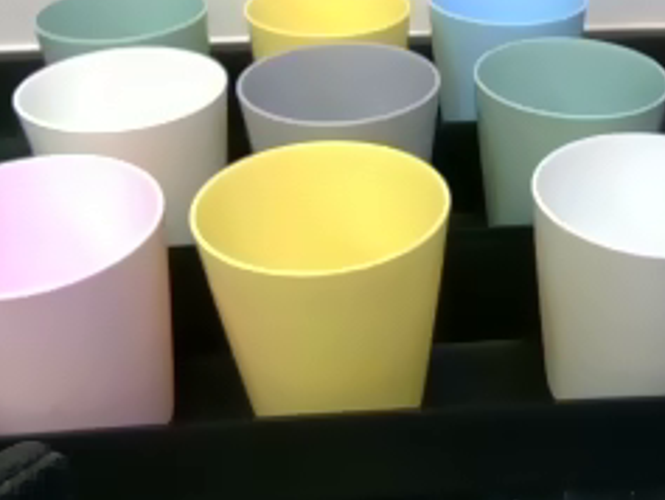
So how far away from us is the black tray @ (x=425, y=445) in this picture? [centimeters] 27.5 centimeters.
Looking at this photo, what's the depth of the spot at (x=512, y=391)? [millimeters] 325 millimeters.
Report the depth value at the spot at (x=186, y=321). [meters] 0.345 meters.
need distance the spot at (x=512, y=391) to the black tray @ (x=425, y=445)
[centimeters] 6.3 centimeters.
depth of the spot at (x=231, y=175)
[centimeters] 28.4 centimeters.
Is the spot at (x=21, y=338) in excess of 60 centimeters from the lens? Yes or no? No.
